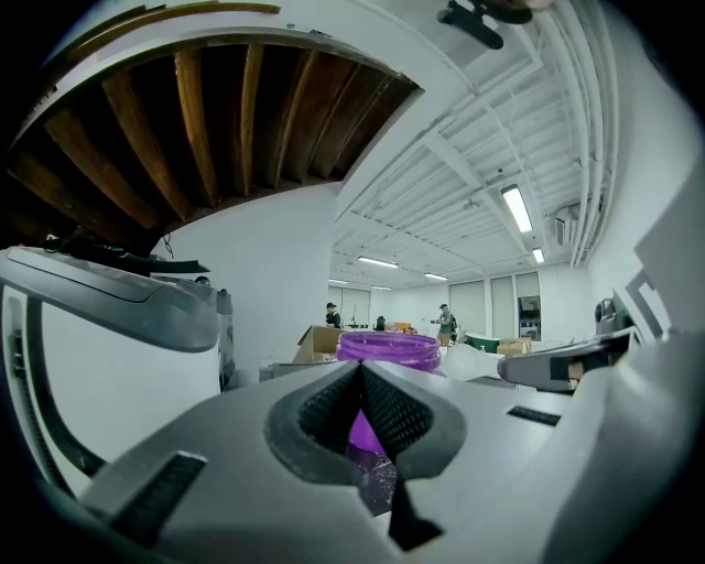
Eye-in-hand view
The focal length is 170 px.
**Question:** Give the depth of the spot at column 444, row 216 relative to the camera. [feet] A rough figure will do.
**Answer:** 8

**Question:** Give the depth of the spot at column 318, row 340 relative to the camera. [feet] A rough figure will do.
**Answer:** 3

**Question:** Estimate the distance between the camera and the spot at column 502, row 350. [feet] A rough figure will do.
**Answer:** 12

**Question:** Work out how far the spot at column 355, row 353 is from the spot at column 320, row 344. [feet] A rough figure will do.
**Answer:** 3

